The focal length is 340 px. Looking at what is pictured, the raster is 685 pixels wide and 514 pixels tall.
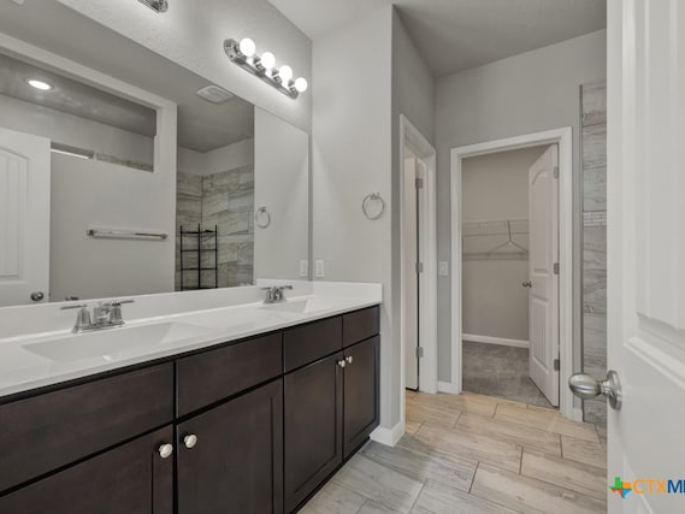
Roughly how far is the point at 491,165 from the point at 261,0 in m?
3.47

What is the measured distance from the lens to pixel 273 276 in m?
2.11

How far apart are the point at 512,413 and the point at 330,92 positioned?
2.64m

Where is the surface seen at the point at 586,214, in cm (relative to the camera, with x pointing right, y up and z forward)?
(170, 29, 240)

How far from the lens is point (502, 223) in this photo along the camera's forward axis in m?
4.42

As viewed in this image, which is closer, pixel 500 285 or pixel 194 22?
pixel 194 22

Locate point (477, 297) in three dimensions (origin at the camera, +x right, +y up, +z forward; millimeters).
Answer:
(1801, -549, 4592)

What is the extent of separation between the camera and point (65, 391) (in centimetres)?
73

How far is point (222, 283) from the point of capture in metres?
1.77

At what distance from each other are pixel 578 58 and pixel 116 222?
3.09 m

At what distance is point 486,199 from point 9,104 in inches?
180

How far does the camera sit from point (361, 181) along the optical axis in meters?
2.19

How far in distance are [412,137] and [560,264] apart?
1438mm

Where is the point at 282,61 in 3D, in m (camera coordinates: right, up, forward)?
(-0.39, 1.26, 2.18)

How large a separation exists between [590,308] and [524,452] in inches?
43.0

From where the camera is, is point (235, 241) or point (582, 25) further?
point (582, 25)

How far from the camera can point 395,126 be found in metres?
2.15

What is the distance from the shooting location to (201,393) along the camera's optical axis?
102 centimetres

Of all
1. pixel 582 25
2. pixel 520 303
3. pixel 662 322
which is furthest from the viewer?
pixel 520 303

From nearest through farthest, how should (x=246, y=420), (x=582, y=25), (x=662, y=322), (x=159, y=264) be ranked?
(x=662, y=322)
(x=246, y=420)
(x=159, y=264)
(x=582, y=25)

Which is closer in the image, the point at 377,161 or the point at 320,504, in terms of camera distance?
the point at 320,504

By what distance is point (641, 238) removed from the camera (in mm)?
475

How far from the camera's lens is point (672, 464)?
14.8 inches
